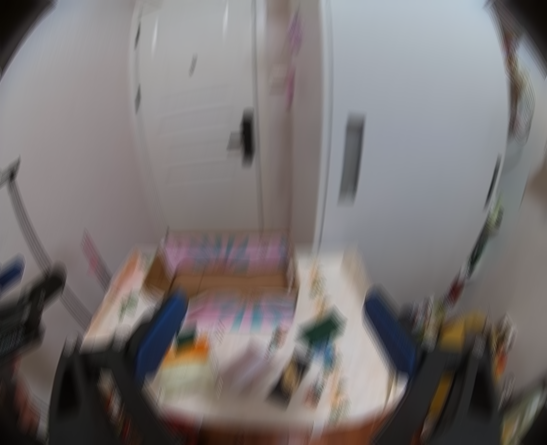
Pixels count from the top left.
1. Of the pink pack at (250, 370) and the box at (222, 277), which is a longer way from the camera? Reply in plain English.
Farther: the box
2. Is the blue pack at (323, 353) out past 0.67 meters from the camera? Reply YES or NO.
NO
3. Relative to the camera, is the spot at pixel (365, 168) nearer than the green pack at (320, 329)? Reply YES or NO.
NO
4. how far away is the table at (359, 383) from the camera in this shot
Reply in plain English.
Around 0.280 meters.
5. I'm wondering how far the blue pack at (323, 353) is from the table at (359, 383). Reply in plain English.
roughly 0.096 meters
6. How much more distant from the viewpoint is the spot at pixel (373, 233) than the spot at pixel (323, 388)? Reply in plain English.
0.280 meters farther.
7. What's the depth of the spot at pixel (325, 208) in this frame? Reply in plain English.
Depth: 0.509 meters.
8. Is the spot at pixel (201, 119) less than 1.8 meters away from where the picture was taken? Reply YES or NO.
YES
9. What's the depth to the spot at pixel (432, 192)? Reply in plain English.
0.486 meters from the camera.
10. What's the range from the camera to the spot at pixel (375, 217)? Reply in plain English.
Maybe 0.527 meters.
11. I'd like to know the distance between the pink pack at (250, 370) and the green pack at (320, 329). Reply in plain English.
Estimated: 0.162 meters.
